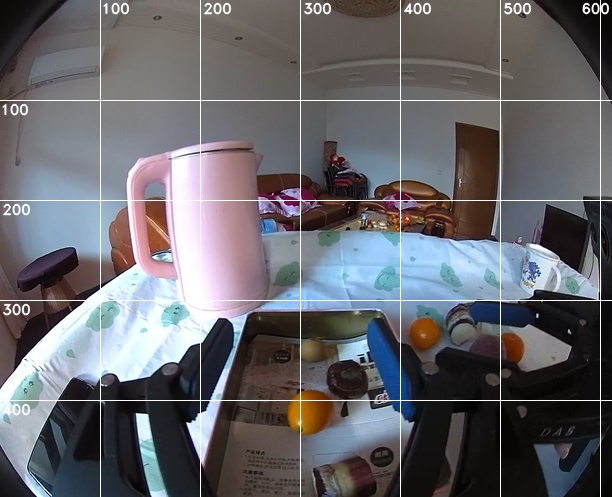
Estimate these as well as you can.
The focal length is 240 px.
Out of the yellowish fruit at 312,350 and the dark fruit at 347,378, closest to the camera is the dark fruit.
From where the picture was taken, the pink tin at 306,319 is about 248 mm away.
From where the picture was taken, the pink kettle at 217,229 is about 269 mm away.
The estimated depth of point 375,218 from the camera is 2251 mm.
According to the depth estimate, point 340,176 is 3997 mm from the camera.
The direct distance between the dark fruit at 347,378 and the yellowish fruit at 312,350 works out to 54 mm.
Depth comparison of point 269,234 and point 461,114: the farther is point 461,114.
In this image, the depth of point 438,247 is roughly 432 mm.
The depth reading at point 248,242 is 302 mm.
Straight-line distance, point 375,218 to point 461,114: 3125 mm.
